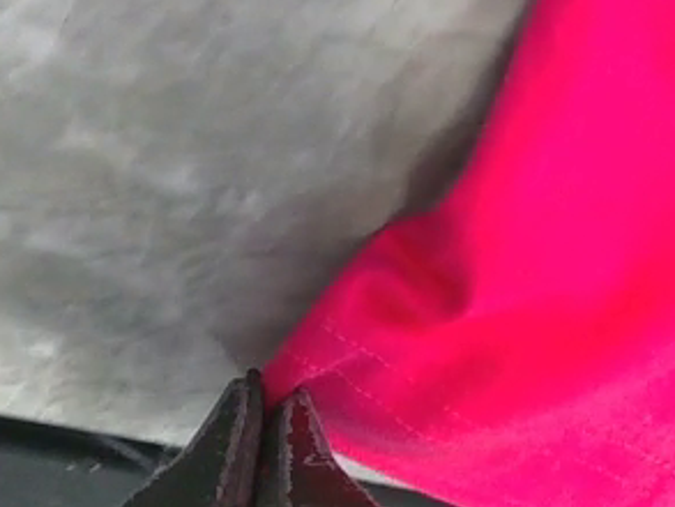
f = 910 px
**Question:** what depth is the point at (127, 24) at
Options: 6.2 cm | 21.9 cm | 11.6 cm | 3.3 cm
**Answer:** 11.6 cm

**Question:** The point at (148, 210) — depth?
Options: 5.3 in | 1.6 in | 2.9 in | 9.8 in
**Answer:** 5.3 in

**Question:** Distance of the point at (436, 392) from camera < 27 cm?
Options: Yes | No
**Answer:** Yes

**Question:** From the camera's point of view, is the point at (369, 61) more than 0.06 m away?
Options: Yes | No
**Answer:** Yes

